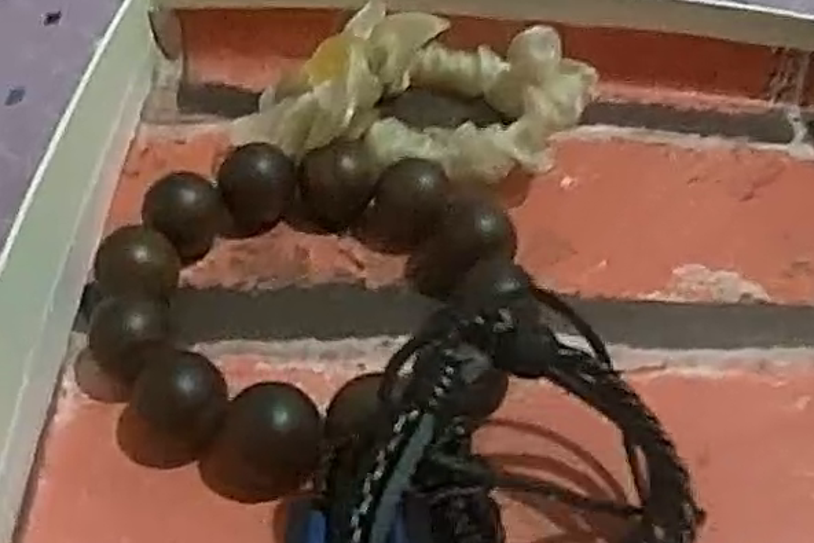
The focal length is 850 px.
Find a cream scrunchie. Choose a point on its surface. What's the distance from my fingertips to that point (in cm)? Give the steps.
Where the fingertips would meet: at (349, 523), depth ≈ 13.1 cm
Cream scrunchie: at (384, 55), depth ≈ 21.3 cm
Ahead = object depth - fingertip depth = 21.3 - 13.1 = 8.2 cm
Right of the fingertips ≈ 0.9 cm
Down from the fingertips ≈ -9.9 cm
Total distance = sqrt(ahead^2 + right^2 + down^2) = sqrt(8.2^2 + 0.9^2 + (-9.9)^2) = 12.9 cm
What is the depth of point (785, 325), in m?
0.19
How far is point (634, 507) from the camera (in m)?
0.16
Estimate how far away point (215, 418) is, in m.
0.16
